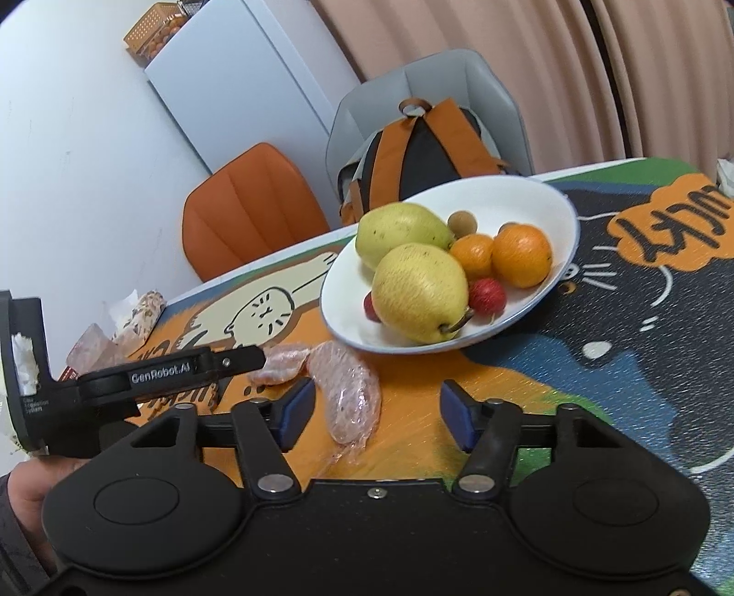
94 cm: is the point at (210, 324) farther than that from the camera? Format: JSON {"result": false}
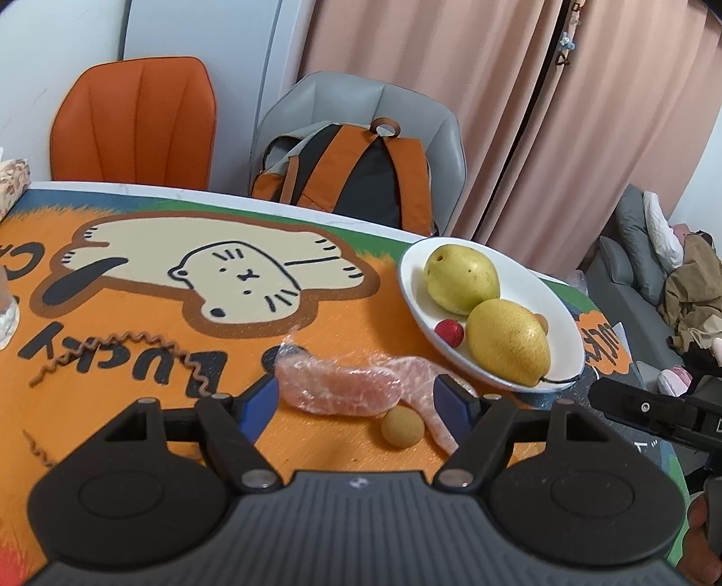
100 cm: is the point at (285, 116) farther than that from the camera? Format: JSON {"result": false}
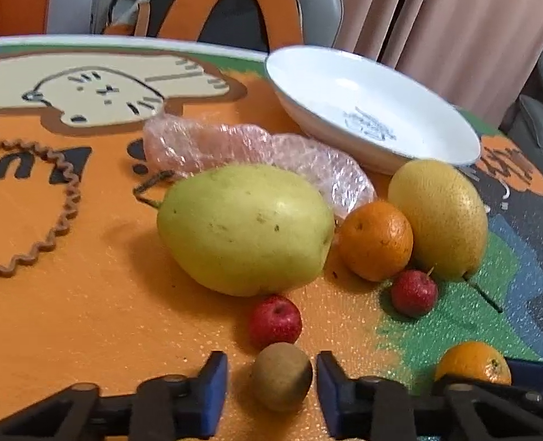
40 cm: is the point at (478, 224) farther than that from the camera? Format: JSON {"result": false}
